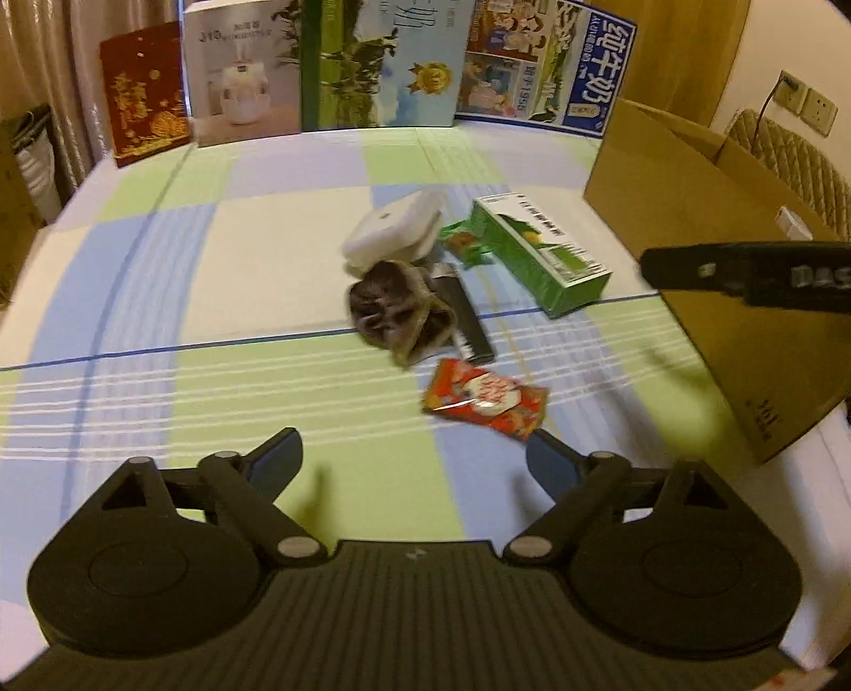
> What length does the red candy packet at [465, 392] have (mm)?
I'd put the red candy packet at [465, 392] at 67 millimeters.
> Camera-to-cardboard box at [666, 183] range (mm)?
I'd estimate 279 millimeters.
